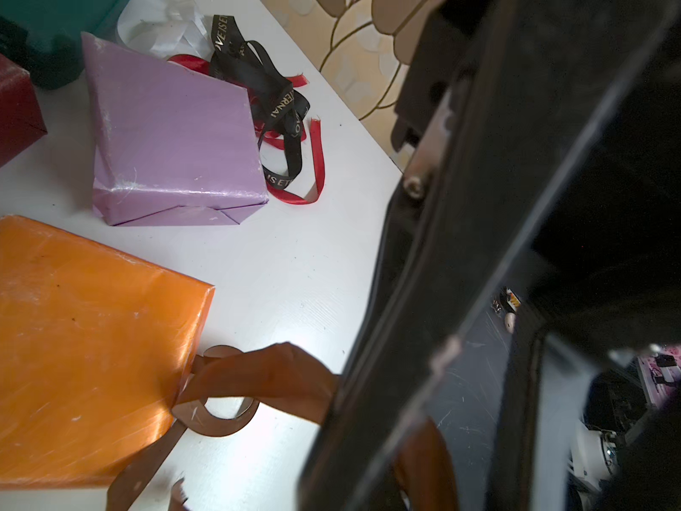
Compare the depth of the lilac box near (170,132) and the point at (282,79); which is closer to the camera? The lilac box near (170,132) is closer to the camera.
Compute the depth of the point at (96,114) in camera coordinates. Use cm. It's 23.7 cm away.
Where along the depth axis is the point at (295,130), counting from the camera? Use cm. Looks like 42.6 cm.
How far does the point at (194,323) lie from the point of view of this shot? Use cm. The camera is 23.4 cm from the point at (194,323).
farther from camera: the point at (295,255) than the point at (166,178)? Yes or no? Yes
